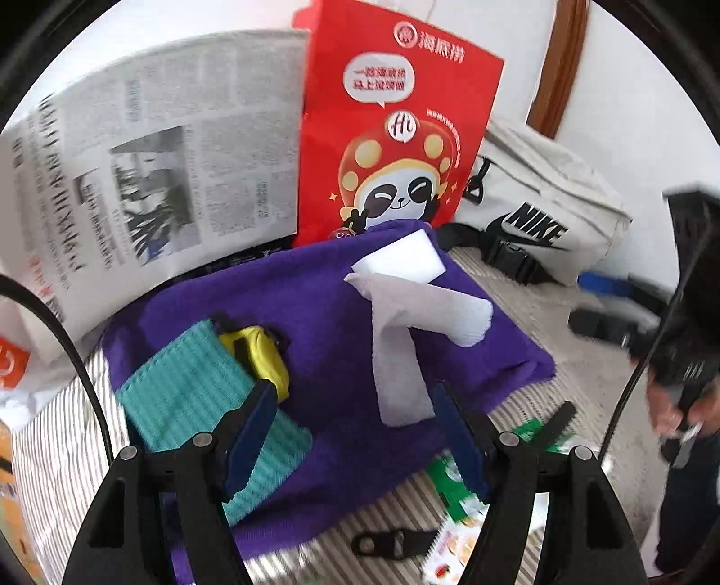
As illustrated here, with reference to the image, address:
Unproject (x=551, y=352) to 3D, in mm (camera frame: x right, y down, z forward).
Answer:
(238, 47, 273)

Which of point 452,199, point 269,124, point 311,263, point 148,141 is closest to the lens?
point 148,141

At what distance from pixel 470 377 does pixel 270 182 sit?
0.25 meters

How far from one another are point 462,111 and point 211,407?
0.36m

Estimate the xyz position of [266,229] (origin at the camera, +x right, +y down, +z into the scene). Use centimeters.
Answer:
(-8.3, -7.7, 24.0)

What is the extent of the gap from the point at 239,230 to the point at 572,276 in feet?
1.56

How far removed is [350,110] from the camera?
19.0 cm

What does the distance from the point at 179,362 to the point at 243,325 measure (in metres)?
0.08

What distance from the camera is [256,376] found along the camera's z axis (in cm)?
17.5

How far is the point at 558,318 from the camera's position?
31.3 cm

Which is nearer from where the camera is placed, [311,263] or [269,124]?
[269,124]

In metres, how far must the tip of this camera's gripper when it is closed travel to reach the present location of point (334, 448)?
0.08

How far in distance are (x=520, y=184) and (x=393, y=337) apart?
0.966ft

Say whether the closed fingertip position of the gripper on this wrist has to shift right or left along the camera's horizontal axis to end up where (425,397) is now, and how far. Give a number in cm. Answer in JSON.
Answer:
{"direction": "right", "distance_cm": 5.6}

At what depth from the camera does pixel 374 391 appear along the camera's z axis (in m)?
0.21

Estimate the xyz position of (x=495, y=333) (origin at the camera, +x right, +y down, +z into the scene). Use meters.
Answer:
(0.136, 0.020, 0.245)

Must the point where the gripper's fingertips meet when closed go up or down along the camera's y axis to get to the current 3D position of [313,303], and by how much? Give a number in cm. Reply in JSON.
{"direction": "up", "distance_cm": 4.4}

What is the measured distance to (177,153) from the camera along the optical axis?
5.76 inches

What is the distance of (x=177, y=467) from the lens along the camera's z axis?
0.06 m

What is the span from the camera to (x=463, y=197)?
33.9cm

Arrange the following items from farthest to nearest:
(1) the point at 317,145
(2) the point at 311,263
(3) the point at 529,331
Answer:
1. (3) the point at 529,331
2. (2) the point at 311,263
3. (1) the point at 317,145

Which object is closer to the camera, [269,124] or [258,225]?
[269,124]

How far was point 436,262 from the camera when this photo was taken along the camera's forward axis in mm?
268

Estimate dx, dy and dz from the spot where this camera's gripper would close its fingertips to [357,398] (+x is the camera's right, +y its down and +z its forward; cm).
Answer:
(0.1, 3.1, 7.7)

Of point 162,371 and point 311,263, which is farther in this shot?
point 311,263

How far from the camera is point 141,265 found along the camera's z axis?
177mm

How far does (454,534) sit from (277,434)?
14.6cm
